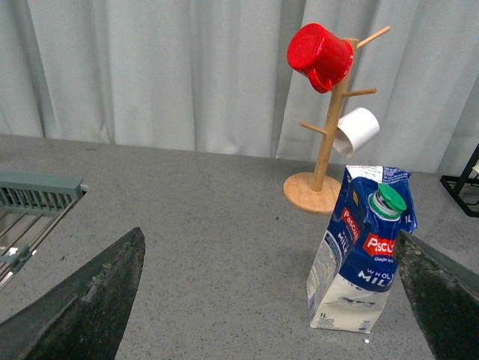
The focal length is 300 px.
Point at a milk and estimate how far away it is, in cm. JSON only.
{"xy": [362, 250], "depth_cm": 27.6}
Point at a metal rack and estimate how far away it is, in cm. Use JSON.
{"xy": [30, 218], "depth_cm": 58.6}
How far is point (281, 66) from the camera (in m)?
0.617
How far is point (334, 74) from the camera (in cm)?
43.1
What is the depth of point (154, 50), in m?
0.610
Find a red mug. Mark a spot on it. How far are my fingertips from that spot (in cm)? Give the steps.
Where the fingertips would meet: at (269, 238), depth ≈ 10.2 cm
Red mug: at (317, 55), depth ≈ 40.1 cm
Ahead = object depth − fingertip depth = 40.1 − 10.2 = 29.9 cm
Right of the fingertips ≈ 9.6 cm
Down from the fingertips ≈ -19.2 cm
Straight-line distance = √(ahead² + right² + down²) = √(29.9² + 9.6² + (-19.2)²) = 36.8 cm
